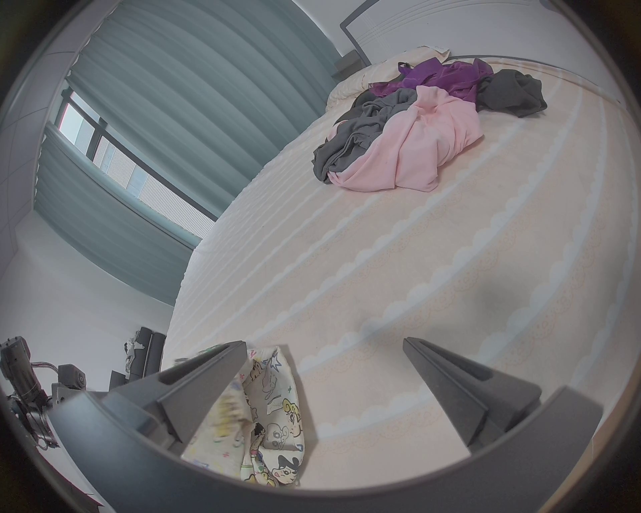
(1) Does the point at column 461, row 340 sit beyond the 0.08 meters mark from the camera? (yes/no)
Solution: Yes
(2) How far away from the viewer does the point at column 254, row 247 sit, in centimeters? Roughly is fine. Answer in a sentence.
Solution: Relative to the camera, the point at column 254, row 247 sits at a depth of 43 centimeters.
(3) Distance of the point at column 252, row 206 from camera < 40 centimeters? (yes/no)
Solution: No
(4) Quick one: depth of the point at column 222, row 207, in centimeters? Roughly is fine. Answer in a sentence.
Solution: Measured from the camera, the point at column 222, row 207 is 145 centimeters away.
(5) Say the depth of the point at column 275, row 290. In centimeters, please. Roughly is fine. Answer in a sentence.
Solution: The estimated depth of the point at column 275, row 290 from the camera is 28 centimeters.
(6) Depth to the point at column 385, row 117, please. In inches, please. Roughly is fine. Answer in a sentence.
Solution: From the lens, the point at column 385, row 117 is about 9 inches away.
